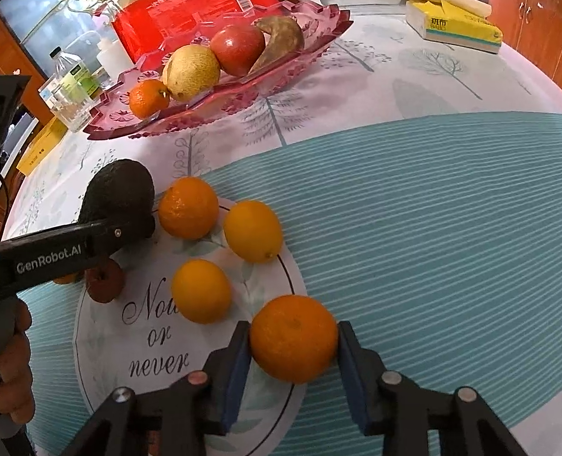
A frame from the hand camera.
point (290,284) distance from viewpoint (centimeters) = 13.9
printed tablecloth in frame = True.
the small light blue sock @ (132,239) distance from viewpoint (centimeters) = No small light blue sock in this image.
